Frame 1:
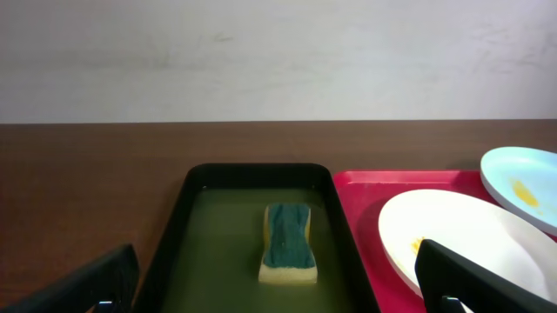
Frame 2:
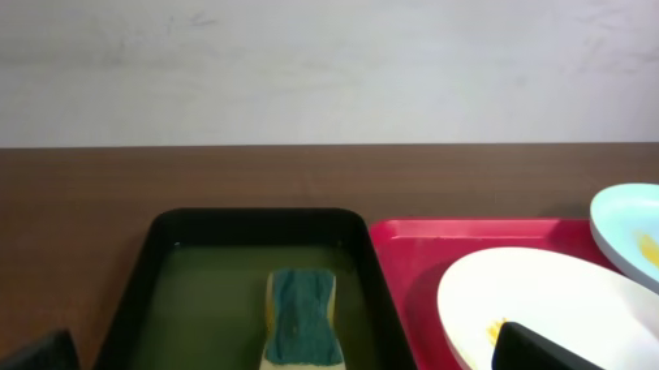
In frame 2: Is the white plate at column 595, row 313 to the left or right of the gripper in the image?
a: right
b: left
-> a
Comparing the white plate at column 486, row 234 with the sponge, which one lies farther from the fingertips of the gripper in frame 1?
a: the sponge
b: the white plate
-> b
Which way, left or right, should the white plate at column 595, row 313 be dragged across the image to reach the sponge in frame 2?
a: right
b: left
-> b
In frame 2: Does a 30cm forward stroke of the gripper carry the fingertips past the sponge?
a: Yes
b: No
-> a
